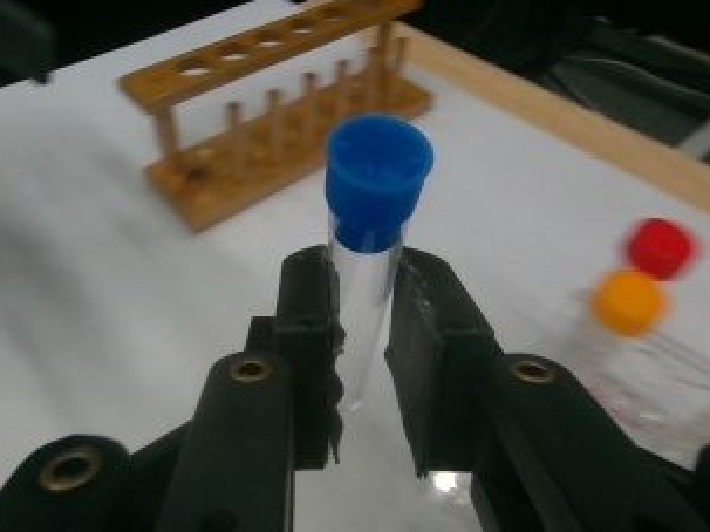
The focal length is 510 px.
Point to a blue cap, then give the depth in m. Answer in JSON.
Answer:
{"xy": [378, 179], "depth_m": 0.065}

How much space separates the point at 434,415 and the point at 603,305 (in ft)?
0.37

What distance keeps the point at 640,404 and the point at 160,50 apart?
19.07 inches

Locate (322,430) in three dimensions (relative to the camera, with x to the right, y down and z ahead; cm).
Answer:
(-0.5, 2.6, 8.0)

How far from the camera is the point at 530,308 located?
31.8 cm

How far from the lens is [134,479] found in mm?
58

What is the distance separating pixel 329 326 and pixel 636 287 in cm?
13.3

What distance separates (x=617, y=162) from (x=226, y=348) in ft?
1.21

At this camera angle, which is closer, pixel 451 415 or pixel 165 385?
pixel 451 415

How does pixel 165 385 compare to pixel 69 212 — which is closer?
pixel 165 385

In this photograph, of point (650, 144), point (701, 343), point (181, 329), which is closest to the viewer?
point (181, 329)

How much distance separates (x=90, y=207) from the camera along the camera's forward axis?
337 millimetres

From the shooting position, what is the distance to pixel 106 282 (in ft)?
0.98

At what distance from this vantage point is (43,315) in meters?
0.28

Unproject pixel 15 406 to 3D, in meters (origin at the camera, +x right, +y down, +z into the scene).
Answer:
(-0.172, 0.071, 0.243)

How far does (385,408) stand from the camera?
26.5 centimetres

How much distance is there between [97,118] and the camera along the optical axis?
0.40 metres

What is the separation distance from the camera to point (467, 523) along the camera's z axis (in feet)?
0.75
